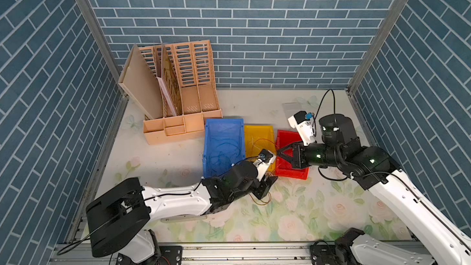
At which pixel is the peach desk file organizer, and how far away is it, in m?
(191, 66), 1.116 m
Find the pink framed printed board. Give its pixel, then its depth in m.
(167, 81), 0.904 m
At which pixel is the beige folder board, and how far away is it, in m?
(137, 76), 0.990 m
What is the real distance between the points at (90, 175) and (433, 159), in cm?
125.1
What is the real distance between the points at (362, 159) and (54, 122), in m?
0.89
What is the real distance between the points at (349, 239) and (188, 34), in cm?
93.1
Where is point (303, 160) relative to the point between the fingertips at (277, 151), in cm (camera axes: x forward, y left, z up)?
-9.1, -5.0, -0.7
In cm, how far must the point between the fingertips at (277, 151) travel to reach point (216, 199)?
22.6
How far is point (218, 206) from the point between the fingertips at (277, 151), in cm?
23.2
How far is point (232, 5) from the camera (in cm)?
93.5
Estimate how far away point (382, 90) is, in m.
1.04
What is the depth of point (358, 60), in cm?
113.9
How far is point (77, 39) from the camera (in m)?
0.89
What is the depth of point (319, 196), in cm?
89.0
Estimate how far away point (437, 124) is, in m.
0.76
